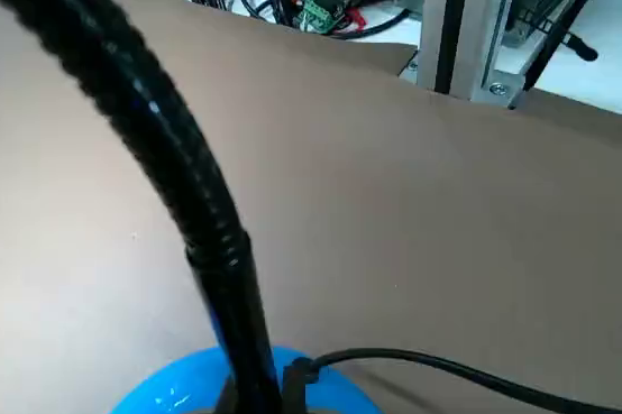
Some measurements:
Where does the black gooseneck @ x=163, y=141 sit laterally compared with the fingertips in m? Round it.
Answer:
left 0.01m
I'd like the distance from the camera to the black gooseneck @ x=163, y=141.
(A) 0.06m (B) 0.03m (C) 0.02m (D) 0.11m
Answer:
(A) 0.06m
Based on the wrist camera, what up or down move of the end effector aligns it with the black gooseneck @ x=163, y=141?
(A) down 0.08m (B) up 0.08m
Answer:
(B) up 0.08m
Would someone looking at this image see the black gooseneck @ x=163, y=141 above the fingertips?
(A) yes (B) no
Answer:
(A) yes
